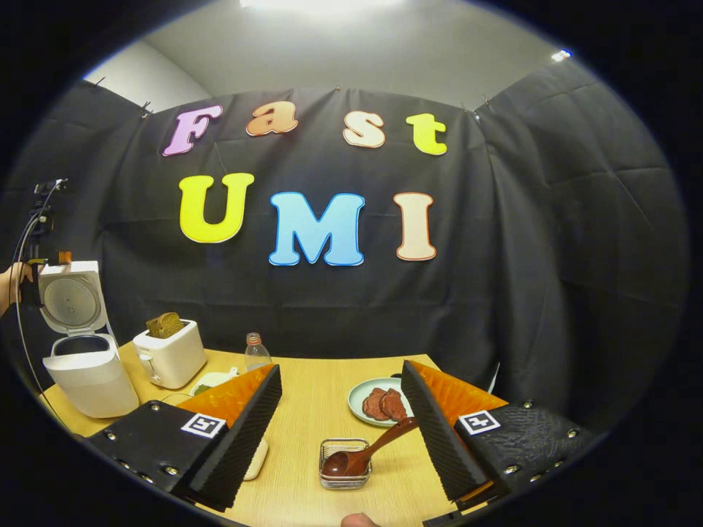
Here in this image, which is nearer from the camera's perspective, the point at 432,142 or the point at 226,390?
the point at 226,390

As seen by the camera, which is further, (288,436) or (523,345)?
(523,345)

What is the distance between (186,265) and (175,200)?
1.023 ft

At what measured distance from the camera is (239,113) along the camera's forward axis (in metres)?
0.757

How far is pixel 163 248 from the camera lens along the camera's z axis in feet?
2.413

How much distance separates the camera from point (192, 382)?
17.96 inches

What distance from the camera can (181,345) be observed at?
46.8 cm

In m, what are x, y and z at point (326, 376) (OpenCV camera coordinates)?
(-0.068, 0.365, 0.598)

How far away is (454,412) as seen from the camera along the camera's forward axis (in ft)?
0.242

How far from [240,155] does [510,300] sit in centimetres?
122.2

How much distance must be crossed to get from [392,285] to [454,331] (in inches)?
13.13

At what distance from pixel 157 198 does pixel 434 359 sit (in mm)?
1393

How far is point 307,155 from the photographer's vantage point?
0.826 metres

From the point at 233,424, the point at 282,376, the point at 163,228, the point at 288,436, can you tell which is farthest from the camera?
the point at 163,228

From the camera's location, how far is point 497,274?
0.831 m

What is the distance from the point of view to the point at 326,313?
852mm

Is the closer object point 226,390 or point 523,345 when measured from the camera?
point 226,390

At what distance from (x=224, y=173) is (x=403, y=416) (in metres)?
1.054

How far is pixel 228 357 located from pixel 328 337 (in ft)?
1.256

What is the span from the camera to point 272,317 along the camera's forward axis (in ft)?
2.750

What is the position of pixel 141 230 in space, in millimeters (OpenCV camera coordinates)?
(-901, -167, 701)

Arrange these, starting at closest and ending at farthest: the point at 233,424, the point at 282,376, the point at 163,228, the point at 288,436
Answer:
the point at 233,424 < the point at 288,436 < the point at 282,376 < the point at 163,228

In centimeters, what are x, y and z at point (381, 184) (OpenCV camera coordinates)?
(11.6, -34.2, 85.7)
